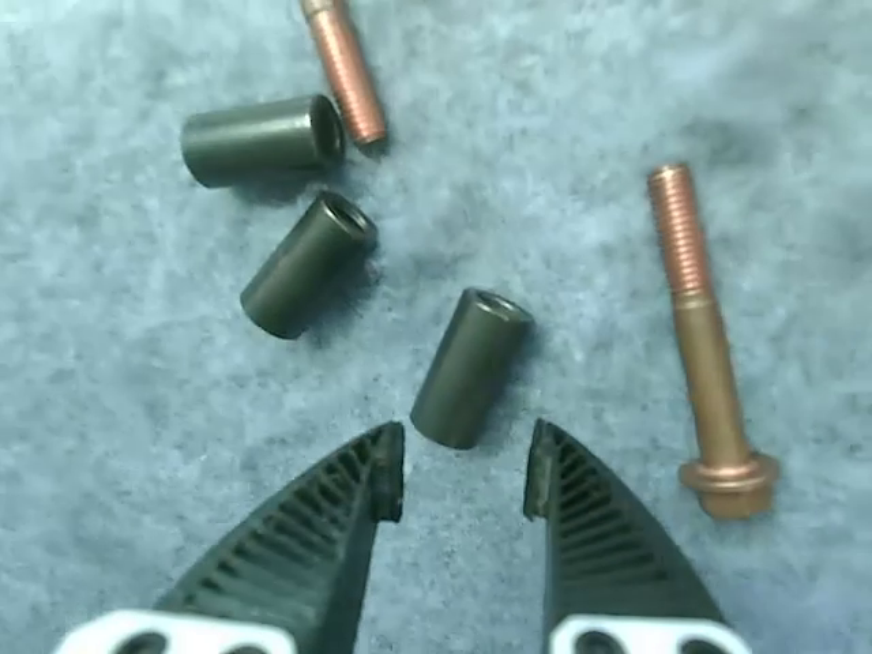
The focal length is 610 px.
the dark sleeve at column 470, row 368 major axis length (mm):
37
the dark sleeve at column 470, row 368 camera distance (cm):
13.7
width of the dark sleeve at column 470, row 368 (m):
0.017
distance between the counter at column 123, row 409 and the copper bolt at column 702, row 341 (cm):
16.0
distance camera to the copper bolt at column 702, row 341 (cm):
12.8
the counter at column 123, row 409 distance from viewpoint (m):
0.182
